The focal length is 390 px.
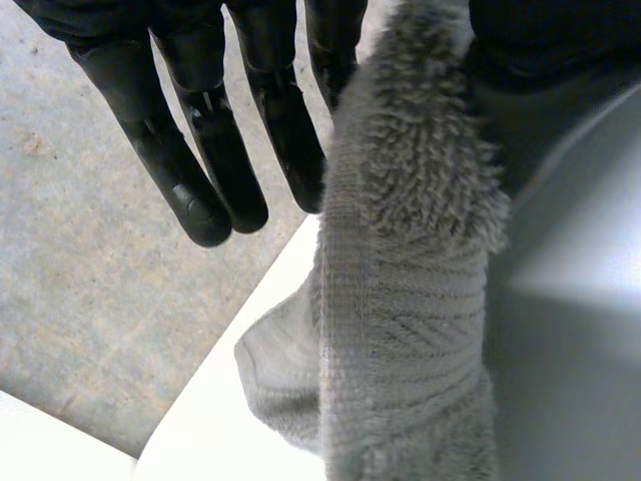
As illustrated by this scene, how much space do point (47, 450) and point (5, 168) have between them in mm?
406

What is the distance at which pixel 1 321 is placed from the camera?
581mm

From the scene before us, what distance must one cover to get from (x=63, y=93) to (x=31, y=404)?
1.567ft

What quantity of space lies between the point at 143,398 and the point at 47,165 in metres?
0.397

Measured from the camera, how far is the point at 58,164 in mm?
599

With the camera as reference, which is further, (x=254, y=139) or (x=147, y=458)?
(x=254, y=139)

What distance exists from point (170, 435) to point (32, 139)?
0.483 m

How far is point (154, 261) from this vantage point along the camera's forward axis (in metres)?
0.644

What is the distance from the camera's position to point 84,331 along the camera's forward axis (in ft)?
2.014

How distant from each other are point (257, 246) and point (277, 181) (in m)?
0.120

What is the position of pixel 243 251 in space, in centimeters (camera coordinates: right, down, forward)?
(-13.5, 1.3, 68.8)

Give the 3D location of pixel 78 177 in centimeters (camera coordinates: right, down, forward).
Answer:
(-37.8, -10.3, 60.8)

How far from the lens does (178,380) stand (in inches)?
25.85

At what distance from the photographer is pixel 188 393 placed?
0.609 meters

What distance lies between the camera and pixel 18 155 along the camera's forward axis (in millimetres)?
583

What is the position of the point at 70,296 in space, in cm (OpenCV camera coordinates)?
(-39.1, 8.2, 60.7)

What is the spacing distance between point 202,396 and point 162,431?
0.126 m

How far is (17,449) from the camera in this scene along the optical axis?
493mm

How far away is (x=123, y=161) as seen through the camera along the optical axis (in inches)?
24.69
